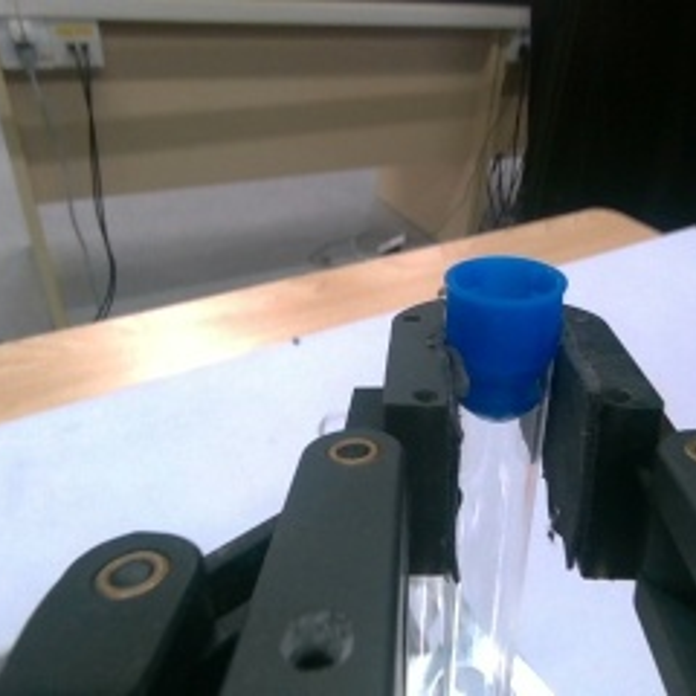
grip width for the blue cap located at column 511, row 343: 1.6cm
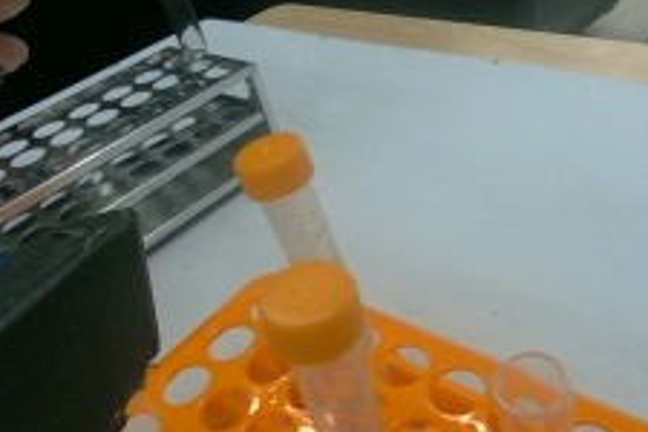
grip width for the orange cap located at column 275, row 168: 1.9cm
